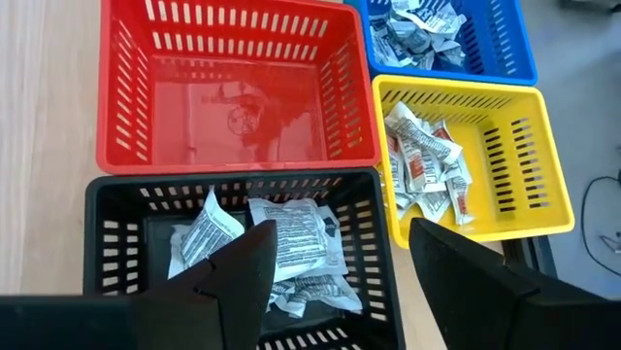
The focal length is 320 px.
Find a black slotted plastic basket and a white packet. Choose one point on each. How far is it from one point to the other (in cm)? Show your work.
Black slotted plastic basket: pixel (137, 204), depth: about 17.6 cm
White packet: pixel (301, 227), depth: about 19.5 cm
Difference across the image: about 9.3 cm
Depth difference = 19.5 - 17.6 = 1.9 cm
Total distance = sqrt(difference across the image^2 + depth difference^2) = sqrt(9.3^2 + 1.9^2) = 9.5 cm
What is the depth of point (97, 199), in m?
0.145
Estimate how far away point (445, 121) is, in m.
0.272
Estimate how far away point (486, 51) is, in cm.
28.6
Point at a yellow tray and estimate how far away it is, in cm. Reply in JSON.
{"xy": [495, 115], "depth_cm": 27.3}
